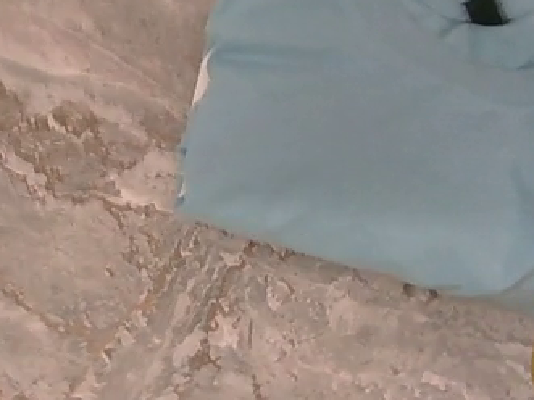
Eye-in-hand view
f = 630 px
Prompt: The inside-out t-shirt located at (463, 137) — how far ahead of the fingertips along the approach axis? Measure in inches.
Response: In the pointing direction, the distance still to close between the jaws and the inside-out t-shirt located at (463, 137) is 6.5 inches.

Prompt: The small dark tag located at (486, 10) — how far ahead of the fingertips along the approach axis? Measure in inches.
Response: In the pointing direction, the distance still to close between the jaws and the small dark tag located at (486, 10) is 8.2 inches.

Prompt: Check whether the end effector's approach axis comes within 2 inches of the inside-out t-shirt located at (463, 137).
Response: No.

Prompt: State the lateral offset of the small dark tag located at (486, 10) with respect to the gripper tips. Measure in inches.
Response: Centering the tool tip on the small dark tag located at (486, 10) calls for a sideways translation of 4.8 inches to the right.

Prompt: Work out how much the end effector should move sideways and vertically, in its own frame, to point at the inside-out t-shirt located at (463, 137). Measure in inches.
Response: The alignment correction needed for the inside-out t-shirt located at (463, 137) in the gripper's own frame is 4.0 inches to the right and 2.1 inches down.

